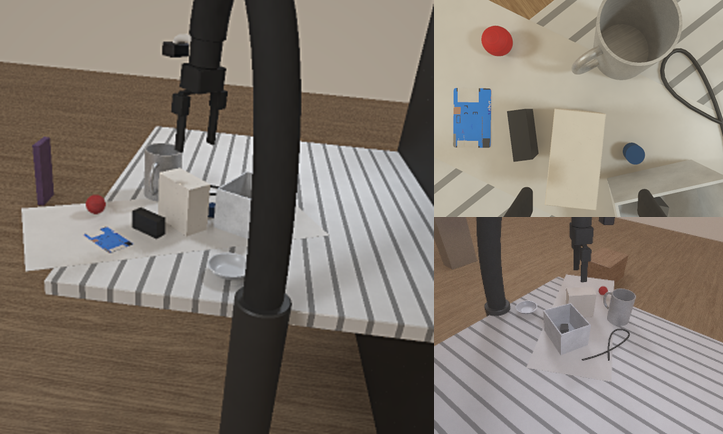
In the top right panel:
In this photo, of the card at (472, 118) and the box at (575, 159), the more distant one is the card.
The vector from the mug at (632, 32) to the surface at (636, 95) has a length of 9 centimeters.
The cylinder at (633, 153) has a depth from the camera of 29 centimeters.
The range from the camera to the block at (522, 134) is 28 centimeters.
